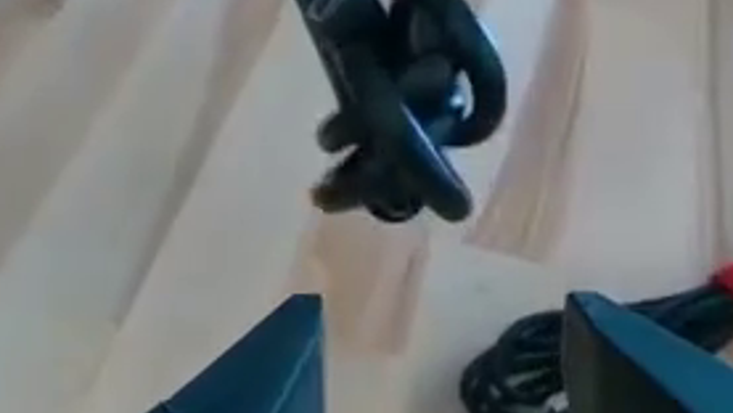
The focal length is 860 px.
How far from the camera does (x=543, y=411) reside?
0.24 metres

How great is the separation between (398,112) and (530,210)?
0.16m

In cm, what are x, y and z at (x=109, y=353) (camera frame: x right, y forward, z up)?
(-7.7, 26.1, -4.4)

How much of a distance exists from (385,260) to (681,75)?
0.529 feet

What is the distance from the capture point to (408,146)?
0.15m

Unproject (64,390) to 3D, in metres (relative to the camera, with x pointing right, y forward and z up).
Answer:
(-0.088, 0.252, -0.053)

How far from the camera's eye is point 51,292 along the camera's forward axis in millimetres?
274

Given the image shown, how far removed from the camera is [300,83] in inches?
13.49

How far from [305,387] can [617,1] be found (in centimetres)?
34.6

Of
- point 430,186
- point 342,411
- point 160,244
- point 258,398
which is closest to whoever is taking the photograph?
point 258,398

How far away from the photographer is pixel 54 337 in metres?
0.26

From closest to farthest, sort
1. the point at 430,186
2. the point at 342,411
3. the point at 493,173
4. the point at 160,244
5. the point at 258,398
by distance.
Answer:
1. the point at 258,398
2. the point at 430,186
3. the point at 342,411
4. the point at 160,244
5. the point at 493,173

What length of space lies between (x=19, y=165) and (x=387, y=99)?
19.6 centimetres

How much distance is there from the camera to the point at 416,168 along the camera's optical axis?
0.16m

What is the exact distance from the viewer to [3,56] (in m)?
0.34

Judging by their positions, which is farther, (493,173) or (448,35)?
(493,173)

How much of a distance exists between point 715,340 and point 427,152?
5.76 inches

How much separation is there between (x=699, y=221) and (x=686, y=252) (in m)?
0.02

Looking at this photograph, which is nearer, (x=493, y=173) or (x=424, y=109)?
(x=424, y=109)

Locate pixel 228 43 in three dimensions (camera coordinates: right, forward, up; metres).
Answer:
(-0.057, 0.356, 0.067)

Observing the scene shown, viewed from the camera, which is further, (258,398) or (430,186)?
(430,186)

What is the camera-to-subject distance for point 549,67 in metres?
0.36

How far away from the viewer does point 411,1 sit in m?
0.16
